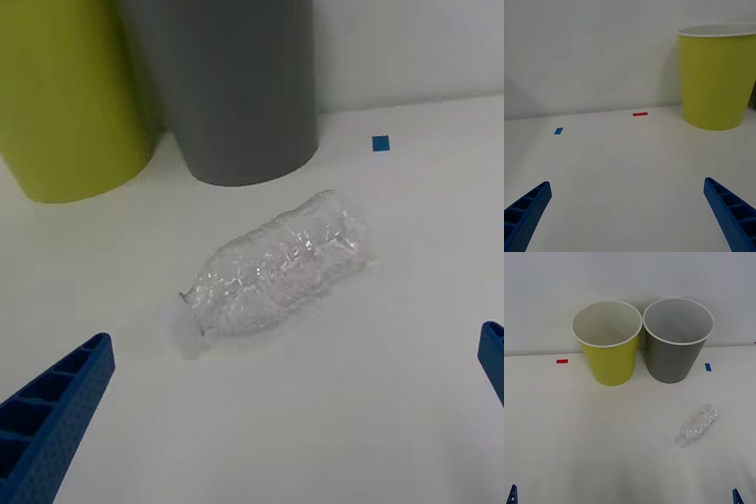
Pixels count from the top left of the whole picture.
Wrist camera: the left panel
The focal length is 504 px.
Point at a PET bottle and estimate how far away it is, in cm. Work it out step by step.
Position in the image: (280, 267)
Opposite edges: (244, 236), (289, 318)
Apparent size = √((289 - 244)² + (318 - 236)²) = 94 px
True size ≈ 7.0 cm
Depth = focal length × true size / apparent size = 504 × 7.0 / 94 = 37.5 cm
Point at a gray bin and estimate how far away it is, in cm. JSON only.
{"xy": [236, 70], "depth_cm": 46.0}
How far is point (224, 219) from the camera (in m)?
0.485
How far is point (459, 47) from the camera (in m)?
0.621
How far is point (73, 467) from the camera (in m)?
0.286
